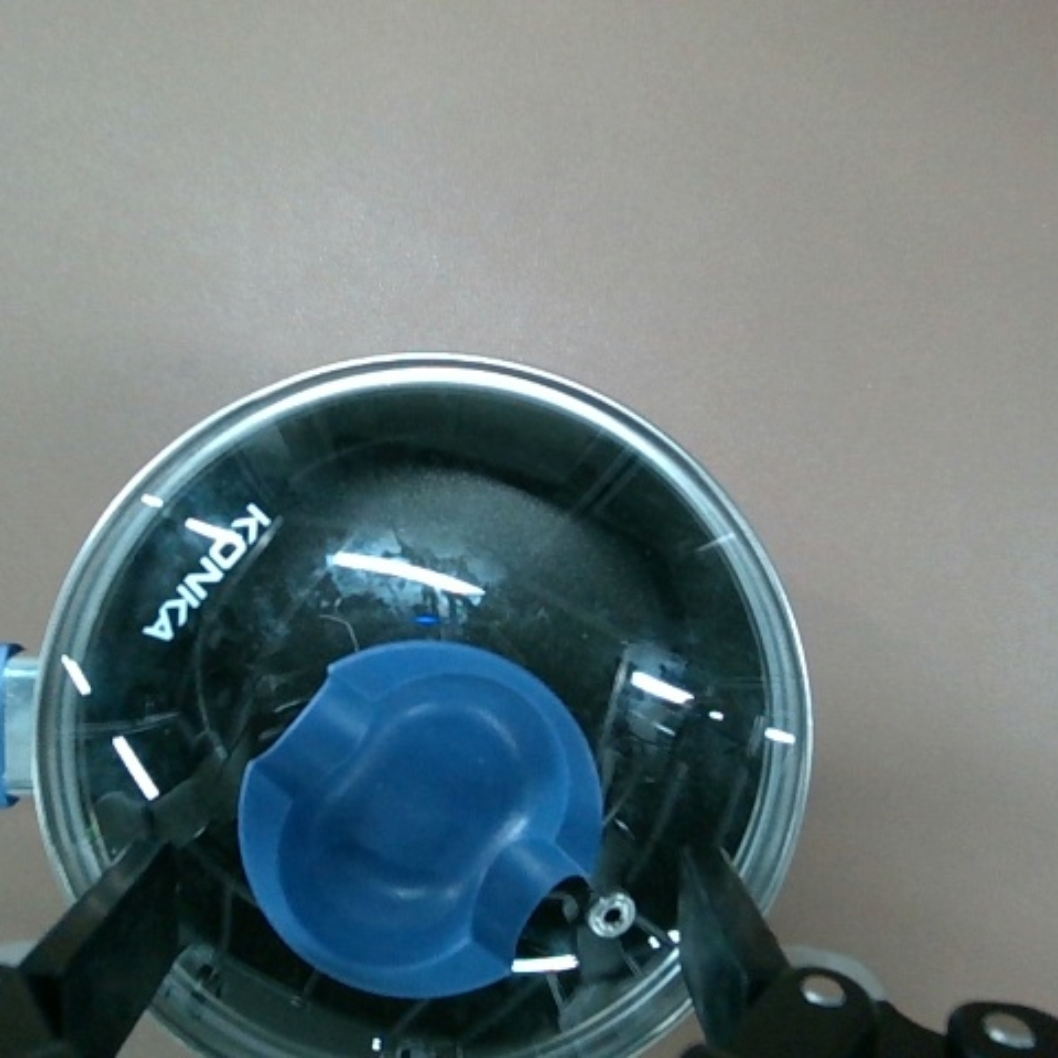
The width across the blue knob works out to five centimetres.
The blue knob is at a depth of fifteen centimetres.
